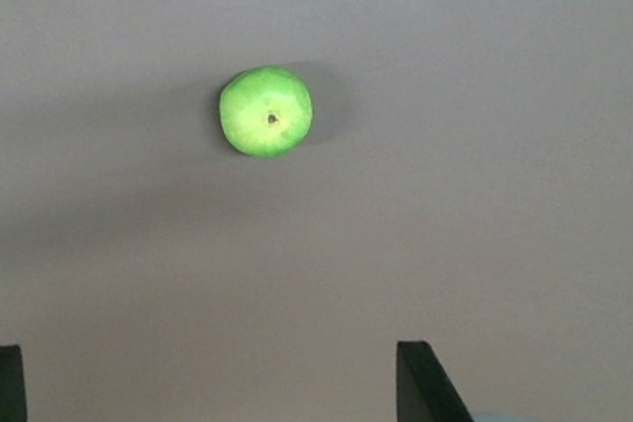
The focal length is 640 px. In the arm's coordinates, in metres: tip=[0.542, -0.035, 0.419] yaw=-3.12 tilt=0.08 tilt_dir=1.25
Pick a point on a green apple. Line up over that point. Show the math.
Green apple: at (265, 105)
Going straight down, the gripper lands at: (245, 116)
Offset right in the picture ≈ 0.016 m
Offset up in the picture ≈ 0.010 m
Picture right, in the arm's axes = (cos(yaw), sin(yaw)) = (cos(-3.12), sin(-3.12)) = (-1.000, -0.022)
Picture up, in the arm's axes = (-sin(yaw), cos(yaw)) = (0.022, -1.000)
Move = offset right × picture right + offset up × picture up = 0.016 × (-1.000, -0.022) + 0.010 × (0.022, -1.000) = (-0.016, -0.010) m
Goal = tip + move = (0.542, -0.035) + (-0.016, -0.010) = (0.526, -0.045) m
Length of the move = √((-0.016)² + (-0.010)²) = 0.019 m
Lined up already (within 0.02 m)? 0.019 < 0.02, so yes
